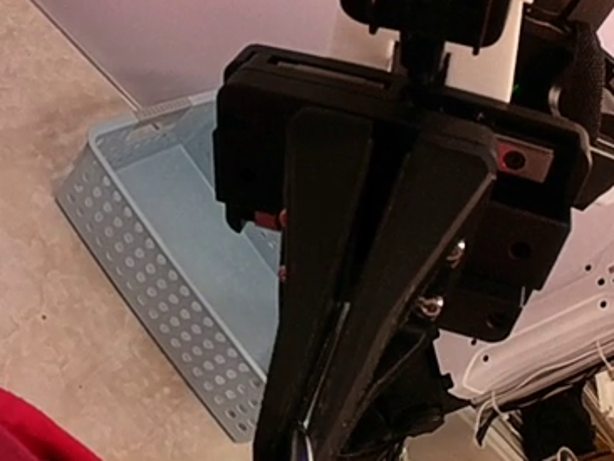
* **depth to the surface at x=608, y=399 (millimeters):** 1210
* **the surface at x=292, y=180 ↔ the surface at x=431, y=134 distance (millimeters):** 34
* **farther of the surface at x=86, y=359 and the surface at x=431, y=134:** surface at x=86, y=359
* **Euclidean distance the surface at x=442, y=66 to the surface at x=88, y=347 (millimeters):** 374
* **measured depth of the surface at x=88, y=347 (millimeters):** 427
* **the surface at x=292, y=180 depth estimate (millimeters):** 127
